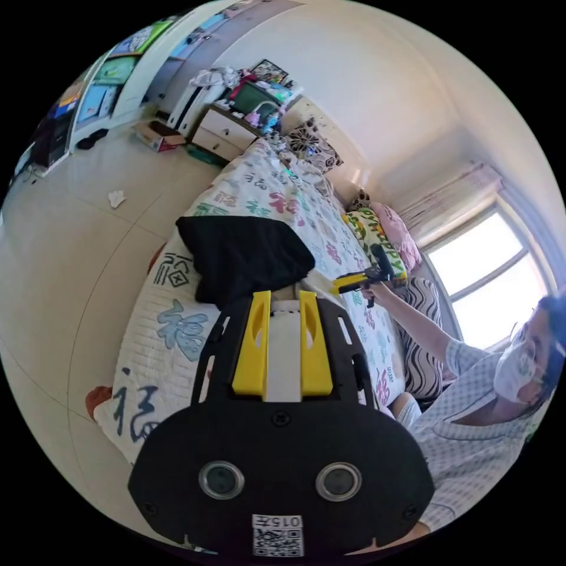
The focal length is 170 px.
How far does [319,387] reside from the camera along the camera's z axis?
0.199 feet

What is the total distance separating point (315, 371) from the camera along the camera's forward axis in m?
0.067

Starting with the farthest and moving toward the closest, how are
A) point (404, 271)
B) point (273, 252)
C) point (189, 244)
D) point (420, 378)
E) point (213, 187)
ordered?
point (404, 271)
point (420, 378)
point (213, 187)
point (273, 252)
point (189, 244)

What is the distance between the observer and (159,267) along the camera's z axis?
0.248 meters

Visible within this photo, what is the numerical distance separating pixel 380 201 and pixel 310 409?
104.51 inches

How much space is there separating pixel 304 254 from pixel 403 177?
2.415m

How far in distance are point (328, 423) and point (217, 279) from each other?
10.07 inches

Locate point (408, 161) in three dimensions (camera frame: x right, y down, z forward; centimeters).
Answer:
(164.3, -171.7, 144.1)

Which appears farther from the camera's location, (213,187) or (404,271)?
(404,271)

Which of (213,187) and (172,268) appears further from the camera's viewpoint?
(213,187)

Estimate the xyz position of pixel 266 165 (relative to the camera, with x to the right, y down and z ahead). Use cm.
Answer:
(-11.7, -71.9, 80.8)

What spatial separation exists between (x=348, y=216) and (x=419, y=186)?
4.647 ft

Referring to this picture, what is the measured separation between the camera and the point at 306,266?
0.442m

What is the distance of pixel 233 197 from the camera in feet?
1.632

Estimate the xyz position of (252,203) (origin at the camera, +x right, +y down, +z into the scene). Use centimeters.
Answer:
(-12.3, -30.8, 54.5)

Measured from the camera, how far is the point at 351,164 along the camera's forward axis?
5.104 feet

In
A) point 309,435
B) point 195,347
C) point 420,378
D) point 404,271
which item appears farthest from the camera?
point 404,271

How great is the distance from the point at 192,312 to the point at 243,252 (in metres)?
0.153

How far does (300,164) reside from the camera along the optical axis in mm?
1206

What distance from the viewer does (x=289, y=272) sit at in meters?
0.399

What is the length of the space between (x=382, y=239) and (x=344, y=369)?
1.758 metres

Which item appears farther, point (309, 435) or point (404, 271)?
point (404, 271)

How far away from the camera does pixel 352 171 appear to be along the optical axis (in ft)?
5.369
